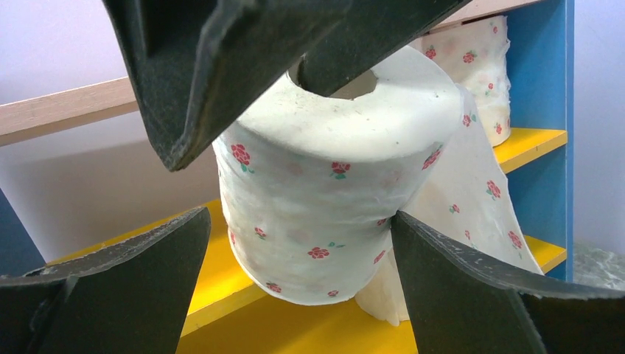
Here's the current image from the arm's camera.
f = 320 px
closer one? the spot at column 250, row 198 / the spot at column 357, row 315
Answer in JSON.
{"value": "spot at column 250, row 198"}
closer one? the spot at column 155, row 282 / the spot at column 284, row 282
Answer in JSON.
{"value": "spot at column 155, row 282"}
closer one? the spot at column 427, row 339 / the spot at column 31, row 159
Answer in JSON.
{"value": "spot at column 427, row 339"}
